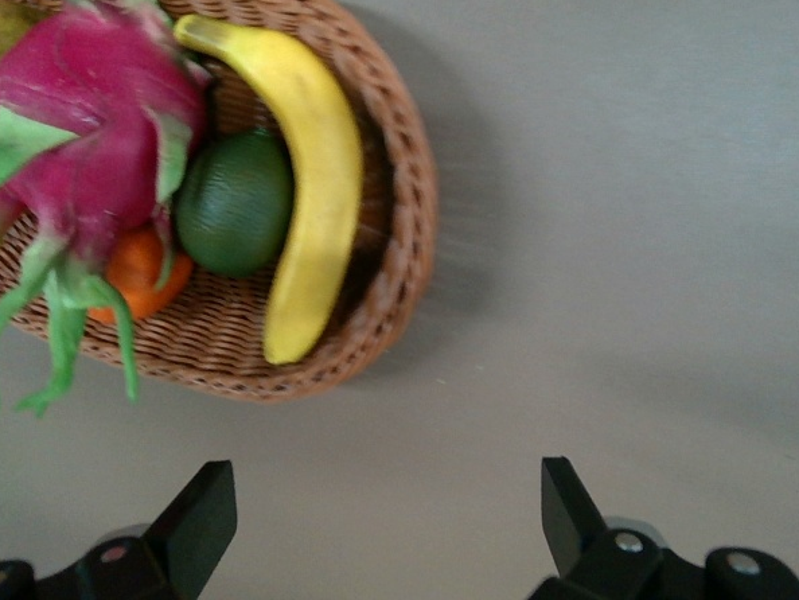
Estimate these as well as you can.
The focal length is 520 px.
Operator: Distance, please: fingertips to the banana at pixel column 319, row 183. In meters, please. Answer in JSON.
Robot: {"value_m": 0.166}
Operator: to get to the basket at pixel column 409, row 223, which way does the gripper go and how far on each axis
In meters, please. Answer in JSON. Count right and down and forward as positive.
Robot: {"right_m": 0.005, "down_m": -0.076, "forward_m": 0.111}
